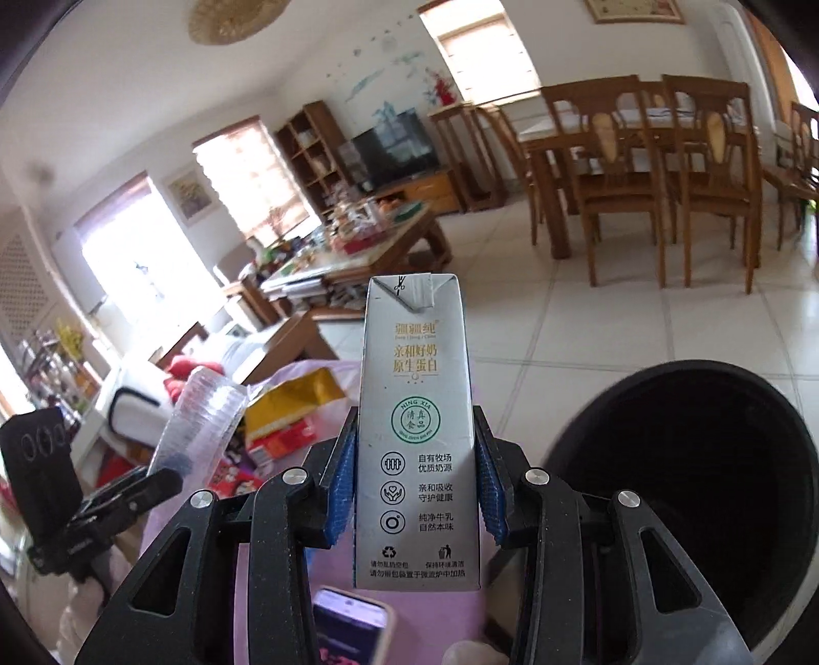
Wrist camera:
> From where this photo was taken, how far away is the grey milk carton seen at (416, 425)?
around 11.7cm
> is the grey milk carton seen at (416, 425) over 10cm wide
no
